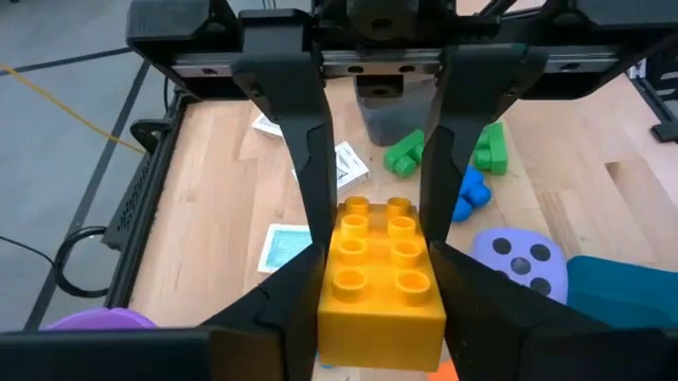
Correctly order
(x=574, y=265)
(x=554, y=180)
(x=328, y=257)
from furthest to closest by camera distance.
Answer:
1. (x=554, y=180)
2. (x=574, y=265)
3. (x=328, y=257)

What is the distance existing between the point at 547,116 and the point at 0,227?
8.002 ft

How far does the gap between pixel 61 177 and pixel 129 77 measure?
0.827m

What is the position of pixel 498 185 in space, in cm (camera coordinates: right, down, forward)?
(20.2, -1.1, 44.1)

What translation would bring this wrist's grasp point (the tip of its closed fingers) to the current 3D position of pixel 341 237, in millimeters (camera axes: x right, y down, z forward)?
(-10, -5, 1)

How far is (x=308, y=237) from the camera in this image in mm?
436

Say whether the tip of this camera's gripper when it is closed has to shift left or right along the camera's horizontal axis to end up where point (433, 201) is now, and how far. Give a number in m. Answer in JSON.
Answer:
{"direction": "right", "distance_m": 0.022}

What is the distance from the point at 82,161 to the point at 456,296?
2386mm

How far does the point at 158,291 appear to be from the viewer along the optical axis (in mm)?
448

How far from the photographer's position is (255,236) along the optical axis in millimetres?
466

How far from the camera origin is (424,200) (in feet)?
0.403

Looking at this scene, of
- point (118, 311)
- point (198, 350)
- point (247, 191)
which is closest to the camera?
point (198, 350)

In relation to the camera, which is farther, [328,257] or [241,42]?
[241,42]

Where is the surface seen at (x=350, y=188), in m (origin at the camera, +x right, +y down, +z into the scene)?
(0.012, -0.007, 0.477)

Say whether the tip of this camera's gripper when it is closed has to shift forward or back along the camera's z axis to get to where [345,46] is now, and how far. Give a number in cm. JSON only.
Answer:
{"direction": "forward", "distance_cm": 2.2}

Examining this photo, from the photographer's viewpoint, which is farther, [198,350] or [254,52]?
[254,52]

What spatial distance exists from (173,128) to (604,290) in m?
0.651

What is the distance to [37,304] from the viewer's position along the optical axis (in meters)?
1.470

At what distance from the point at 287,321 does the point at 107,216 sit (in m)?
1.984

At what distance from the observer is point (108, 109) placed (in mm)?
2165

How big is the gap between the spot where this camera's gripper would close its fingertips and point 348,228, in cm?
1.2

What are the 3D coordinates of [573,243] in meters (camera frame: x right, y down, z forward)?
(0.263, 0.057, 0.386)

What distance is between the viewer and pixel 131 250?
1.550 ft

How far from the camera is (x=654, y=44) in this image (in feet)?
0.365

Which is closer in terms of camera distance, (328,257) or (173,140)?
(328,257)

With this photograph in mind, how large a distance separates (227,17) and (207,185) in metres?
0.440

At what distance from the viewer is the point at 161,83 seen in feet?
7.216
